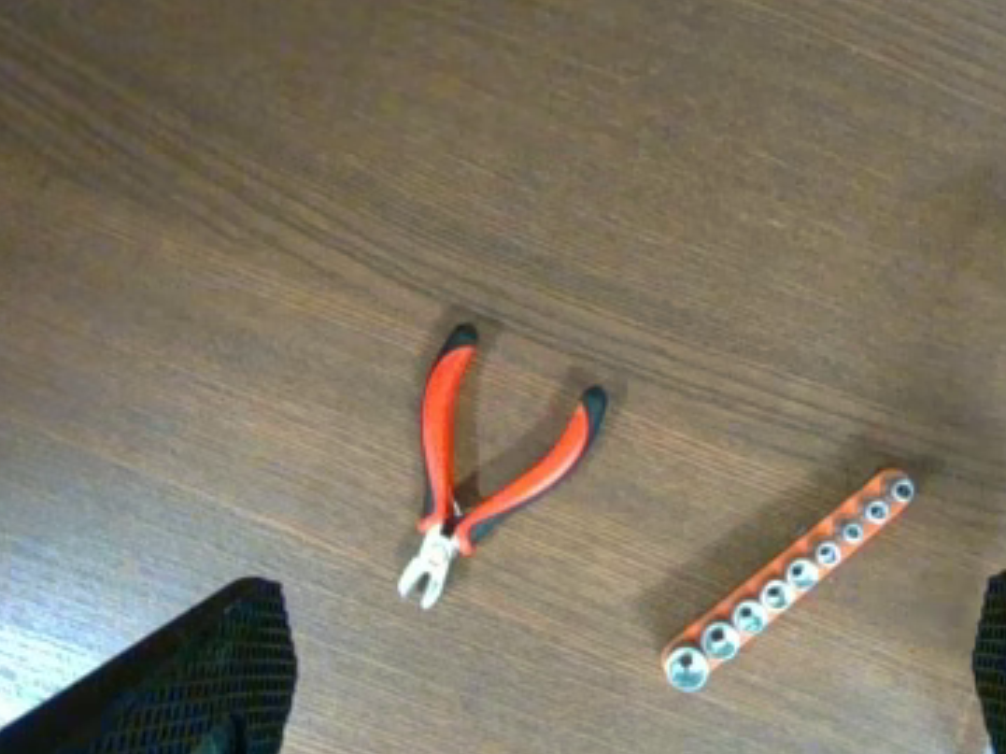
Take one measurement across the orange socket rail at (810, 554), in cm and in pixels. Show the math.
True size ≈ 12.4 cm
Edges: (668, 680), (904, 472)
Size in pixels = √((904 − 668)² + (680 − 472)²) = 315 px
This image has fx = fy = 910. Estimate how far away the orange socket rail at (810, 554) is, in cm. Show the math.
Distance = focal length × true size / size in pixels = 910 × 12.4 / 315 = 35.8 cm
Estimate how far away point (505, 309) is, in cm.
37.9
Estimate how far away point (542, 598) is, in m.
0.36
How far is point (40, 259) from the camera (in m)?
0.38
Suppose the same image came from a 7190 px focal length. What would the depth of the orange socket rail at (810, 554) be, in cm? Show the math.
Distance = focal length × true size / size in pixels = 7190 × 12.4 / 315 = 283.0 cm
